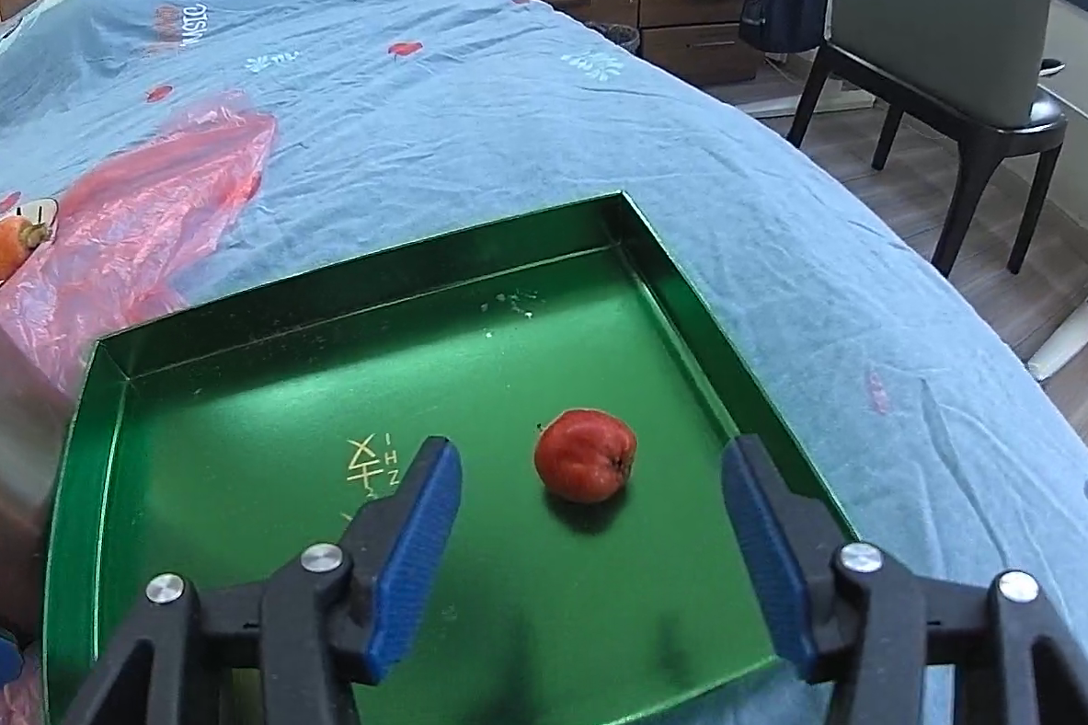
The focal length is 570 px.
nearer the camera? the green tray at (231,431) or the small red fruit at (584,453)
the small red fruit
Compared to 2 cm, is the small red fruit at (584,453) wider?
yes
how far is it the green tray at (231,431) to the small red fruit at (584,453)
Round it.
17 cm
